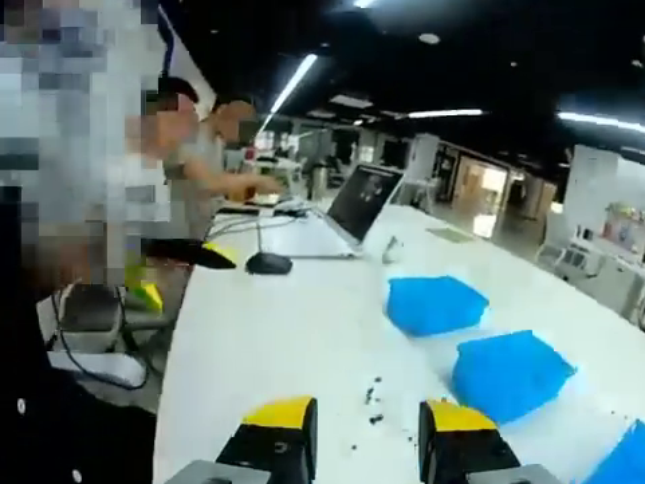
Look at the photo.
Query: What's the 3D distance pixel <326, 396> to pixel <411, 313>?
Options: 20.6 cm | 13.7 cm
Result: 20.6 cm
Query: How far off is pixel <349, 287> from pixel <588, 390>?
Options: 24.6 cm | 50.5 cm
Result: 50.5 cm
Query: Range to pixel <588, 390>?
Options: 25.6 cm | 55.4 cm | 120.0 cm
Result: 25.6 cm
